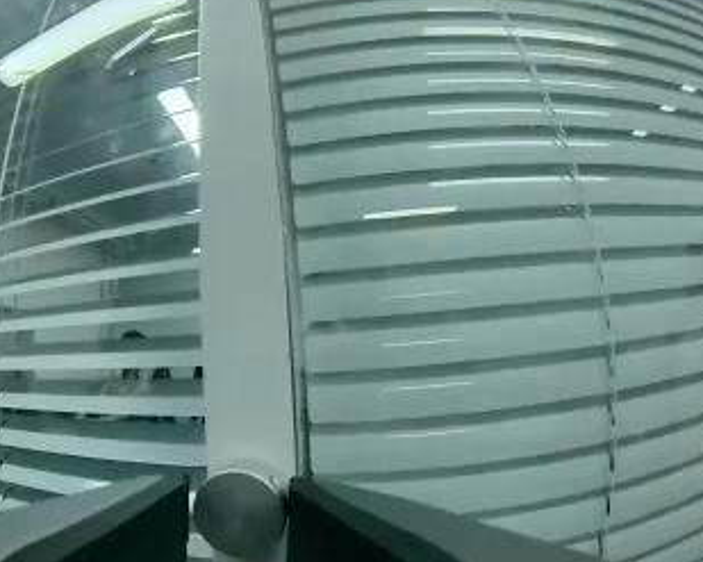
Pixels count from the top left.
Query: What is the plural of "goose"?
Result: It's "geese"
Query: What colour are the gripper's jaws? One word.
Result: Black
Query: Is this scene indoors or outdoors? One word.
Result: Indoors
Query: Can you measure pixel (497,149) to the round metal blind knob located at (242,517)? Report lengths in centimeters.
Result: 18.5 cm
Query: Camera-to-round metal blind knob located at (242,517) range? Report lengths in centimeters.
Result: 8.5 cm
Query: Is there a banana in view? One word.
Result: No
